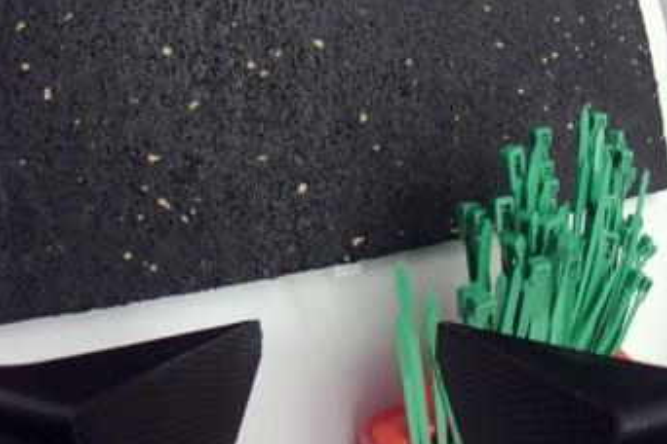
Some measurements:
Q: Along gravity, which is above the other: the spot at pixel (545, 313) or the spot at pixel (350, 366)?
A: The spot at pixel (545, 313) is higher.
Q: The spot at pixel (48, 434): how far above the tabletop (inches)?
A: It's 6.3 in up.
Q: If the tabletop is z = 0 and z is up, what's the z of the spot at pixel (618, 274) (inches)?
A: It's 3.6 in up.
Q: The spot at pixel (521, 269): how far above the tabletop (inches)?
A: Its height is 3.9 in.
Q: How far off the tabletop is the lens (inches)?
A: The camera is at 8.4 in.
